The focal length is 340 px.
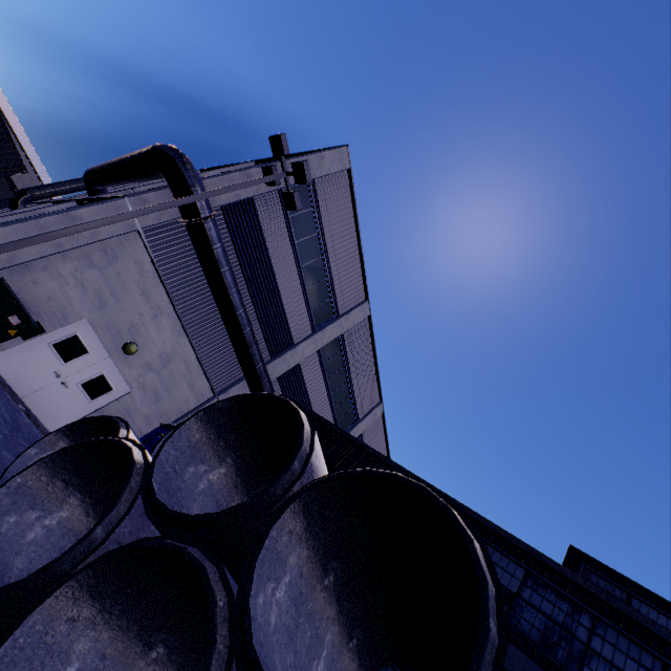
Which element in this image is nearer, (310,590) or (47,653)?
(47,653)

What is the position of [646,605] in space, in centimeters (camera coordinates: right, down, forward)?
(918, 797, 991)

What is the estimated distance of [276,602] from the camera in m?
3.13

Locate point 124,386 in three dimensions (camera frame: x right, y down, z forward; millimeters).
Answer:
(-7448, 1793, 11828)

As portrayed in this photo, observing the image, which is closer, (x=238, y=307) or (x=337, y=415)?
(x=238, y=307)

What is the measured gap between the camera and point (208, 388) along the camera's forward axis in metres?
14.0

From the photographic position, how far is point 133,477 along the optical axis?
388 cm

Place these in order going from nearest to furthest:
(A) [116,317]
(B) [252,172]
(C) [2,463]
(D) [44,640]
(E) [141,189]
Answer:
(D) [44,640]
(C) [2,463]
(A) [116,317]
(B) [252,172]
(E) [141,189]

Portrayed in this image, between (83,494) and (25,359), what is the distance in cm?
750

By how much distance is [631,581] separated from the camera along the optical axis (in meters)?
10.3

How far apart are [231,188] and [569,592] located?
14.1 m

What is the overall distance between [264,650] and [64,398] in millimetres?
11458

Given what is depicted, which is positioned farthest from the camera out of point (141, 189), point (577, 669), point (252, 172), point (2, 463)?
point (141, 189)

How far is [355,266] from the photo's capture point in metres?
18.5

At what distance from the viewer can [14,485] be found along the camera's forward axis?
4.18 metres

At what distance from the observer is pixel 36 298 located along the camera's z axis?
9500 millimetres

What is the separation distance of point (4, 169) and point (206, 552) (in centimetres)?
1509

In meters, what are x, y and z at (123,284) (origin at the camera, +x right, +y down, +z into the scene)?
(-6.91, -1.65, 10.91)

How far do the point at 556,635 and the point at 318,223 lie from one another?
15725 mm

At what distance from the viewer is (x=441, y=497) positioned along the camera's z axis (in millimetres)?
3139

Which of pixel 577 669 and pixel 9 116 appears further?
pixel 9 116

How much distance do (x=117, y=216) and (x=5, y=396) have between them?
19.0 ft

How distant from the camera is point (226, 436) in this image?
5.04 metres
